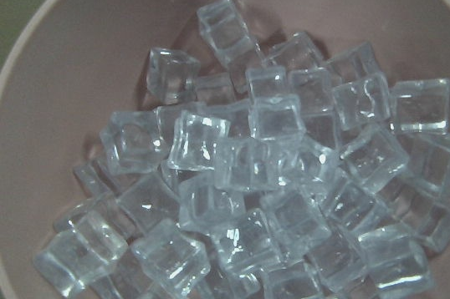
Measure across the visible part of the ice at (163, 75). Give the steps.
Physical span ~ 2.3 cm
Edges: (147, 73), (193, 79)
Span in pixels = sqrt((193 - 147)**2 + (79 - 73)**2) = 46 px
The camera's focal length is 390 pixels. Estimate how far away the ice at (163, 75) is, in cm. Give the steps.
Distance from the camera = focal length * physical span / span in pixels = 390 * 2.3 / 46 = 19.5 cm
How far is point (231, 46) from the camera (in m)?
0.192
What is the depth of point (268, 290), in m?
0.166
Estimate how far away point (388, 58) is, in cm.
19.7
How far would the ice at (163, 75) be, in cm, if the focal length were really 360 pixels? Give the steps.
Distance from the camera = focal length * physical span / span in pixels = 360 * 2.3 / 46 = 18.0 cm
